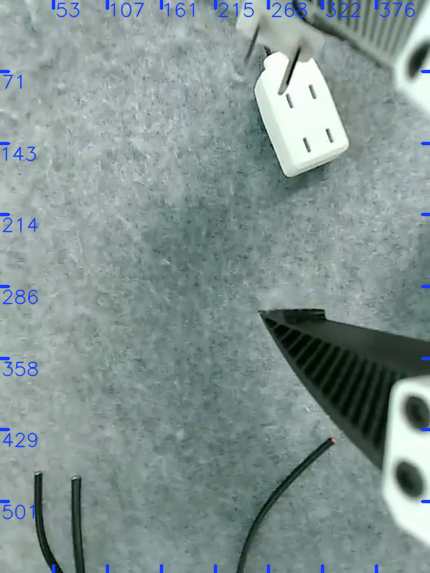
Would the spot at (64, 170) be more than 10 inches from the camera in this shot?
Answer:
no
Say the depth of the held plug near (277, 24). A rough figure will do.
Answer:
4 inches
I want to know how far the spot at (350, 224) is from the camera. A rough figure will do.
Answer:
8 inches
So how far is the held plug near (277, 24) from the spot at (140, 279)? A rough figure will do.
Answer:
6 inches
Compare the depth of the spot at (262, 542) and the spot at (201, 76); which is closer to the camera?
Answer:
the spot at (201, 76)
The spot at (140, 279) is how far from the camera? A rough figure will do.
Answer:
9 inches
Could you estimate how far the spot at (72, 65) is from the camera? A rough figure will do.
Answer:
8 inches
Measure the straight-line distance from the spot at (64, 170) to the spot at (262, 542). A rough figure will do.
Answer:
9 inches
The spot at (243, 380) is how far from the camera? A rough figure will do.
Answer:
9 inches
